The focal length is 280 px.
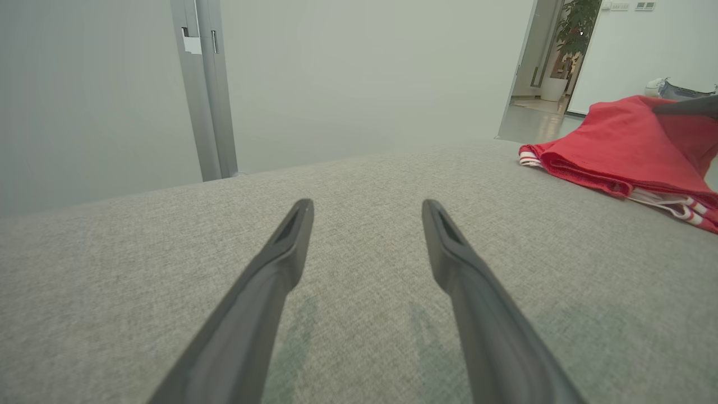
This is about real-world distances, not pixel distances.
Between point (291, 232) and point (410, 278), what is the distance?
3.11 inches

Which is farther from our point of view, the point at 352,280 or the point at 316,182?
the point at 316,182

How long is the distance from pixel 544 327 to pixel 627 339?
0.040 m

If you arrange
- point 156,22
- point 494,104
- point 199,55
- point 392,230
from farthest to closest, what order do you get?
1. point 494,104
2. point 199,55
3. point 156,22
4. point 392,230

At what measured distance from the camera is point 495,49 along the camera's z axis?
0.891m

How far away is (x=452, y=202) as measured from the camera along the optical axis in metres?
0.223

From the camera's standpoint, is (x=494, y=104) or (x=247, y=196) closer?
(x=247, y=196)

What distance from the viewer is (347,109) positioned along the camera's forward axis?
0.672 meters

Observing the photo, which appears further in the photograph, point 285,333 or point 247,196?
point 247,196

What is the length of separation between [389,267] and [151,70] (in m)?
0.499

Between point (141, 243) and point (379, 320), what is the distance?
0.454 ft

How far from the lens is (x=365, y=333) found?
4.38 inches

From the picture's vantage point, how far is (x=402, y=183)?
256 mm

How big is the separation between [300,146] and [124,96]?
0.326 metres

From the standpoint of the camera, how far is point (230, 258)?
144 mm

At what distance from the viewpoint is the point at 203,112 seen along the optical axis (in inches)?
19.29

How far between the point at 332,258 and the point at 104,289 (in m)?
0.106

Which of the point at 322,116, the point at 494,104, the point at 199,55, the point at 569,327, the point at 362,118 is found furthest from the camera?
the point at 494,104

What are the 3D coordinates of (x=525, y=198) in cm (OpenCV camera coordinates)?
(15.0, 0.5, 24.6)

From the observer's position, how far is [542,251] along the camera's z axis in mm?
172

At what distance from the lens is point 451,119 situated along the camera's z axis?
35.76 inches

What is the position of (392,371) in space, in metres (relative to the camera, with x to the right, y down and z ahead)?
(0.012, 0.065, 0.099)

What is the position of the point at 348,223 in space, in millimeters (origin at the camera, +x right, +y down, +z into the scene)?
(-7, 20, 184)
